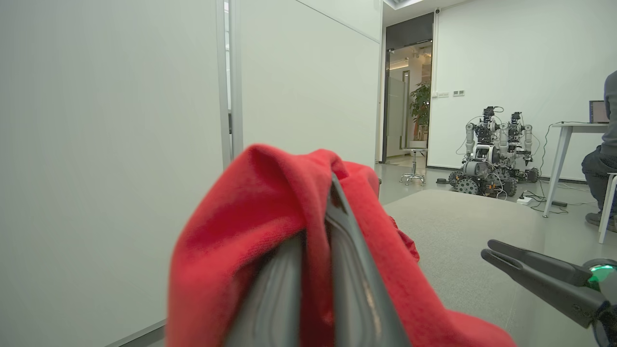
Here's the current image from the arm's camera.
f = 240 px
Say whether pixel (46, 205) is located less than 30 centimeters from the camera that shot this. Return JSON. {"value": false}
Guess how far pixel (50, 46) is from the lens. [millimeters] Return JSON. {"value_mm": 487}
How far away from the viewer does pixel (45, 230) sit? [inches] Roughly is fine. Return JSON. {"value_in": 20}
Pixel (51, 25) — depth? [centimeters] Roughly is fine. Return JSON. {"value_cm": 48}
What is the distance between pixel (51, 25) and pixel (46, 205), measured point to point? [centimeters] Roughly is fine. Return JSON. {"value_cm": 41}
